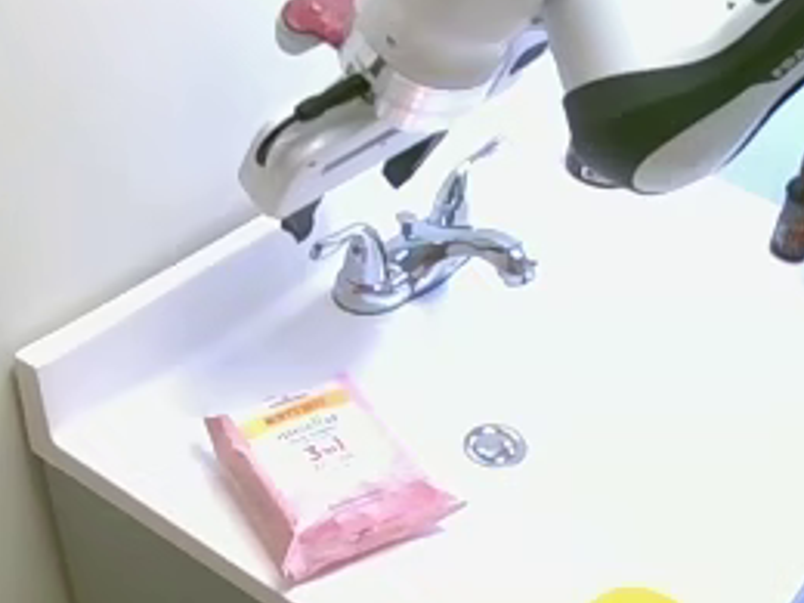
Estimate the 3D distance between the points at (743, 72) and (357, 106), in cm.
22.8
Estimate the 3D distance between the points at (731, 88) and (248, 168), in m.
0.286
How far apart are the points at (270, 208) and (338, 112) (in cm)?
7.3
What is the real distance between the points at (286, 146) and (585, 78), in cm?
17.2
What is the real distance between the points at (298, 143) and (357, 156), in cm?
5.4
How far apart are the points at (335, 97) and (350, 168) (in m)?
0.072
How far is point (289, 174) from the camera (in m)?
0.680
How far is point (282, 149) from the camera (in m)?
0.669
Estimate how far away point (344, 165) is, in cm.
71.7
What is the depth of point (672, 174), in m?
0.627
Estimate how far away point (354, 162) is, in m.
0.724
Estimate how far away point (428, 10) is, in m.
0.601
